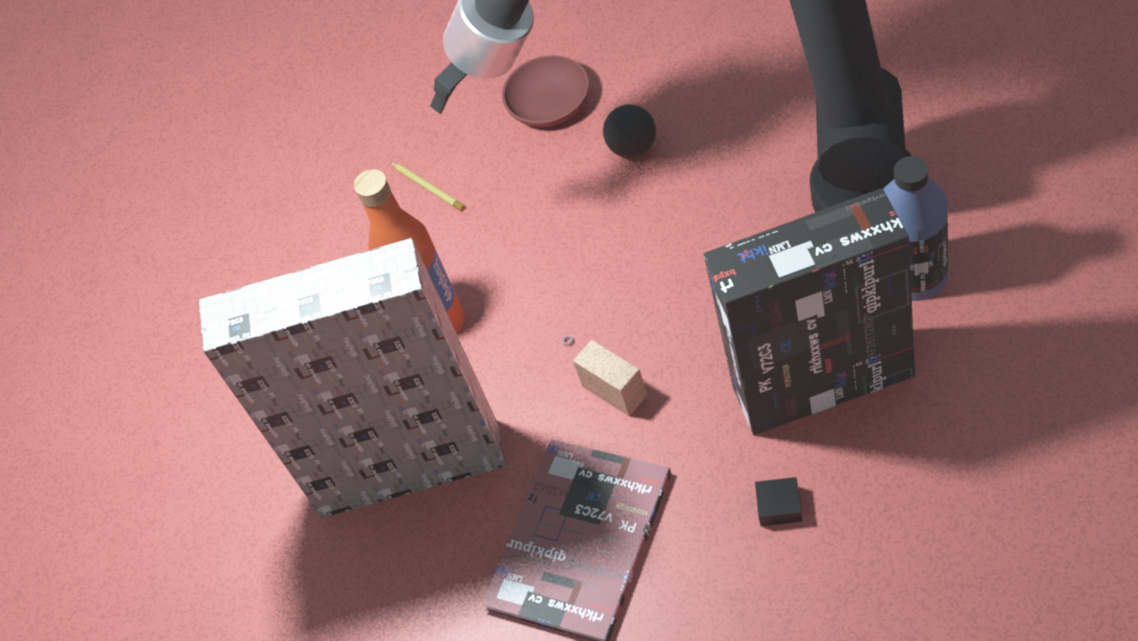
The point at (340, 438) appears at a camera distance of 1.47 m.
Going straight from the book at (578, 541) to the bottle at (922, 224) covers 0.43 m.
Taking depth into account, the point at (627, 540) and the box at (610, 377) are 0.16 m apart.
The distance from the camera to the point at (460, 403) is 1.47 m.
